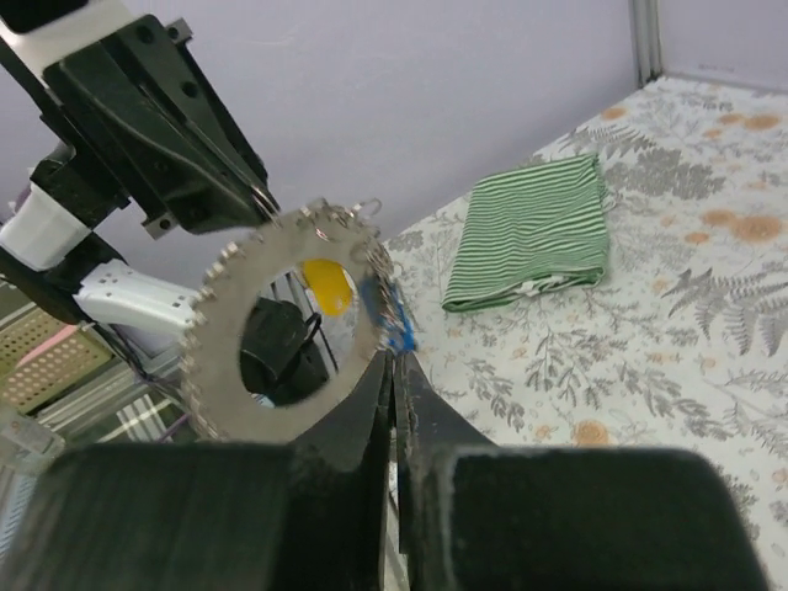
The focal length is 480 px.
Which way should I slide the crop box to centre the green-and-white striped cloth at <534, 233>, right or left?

right

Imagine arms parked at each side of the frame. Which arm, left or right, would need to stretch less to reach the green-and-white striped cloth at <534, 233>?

right

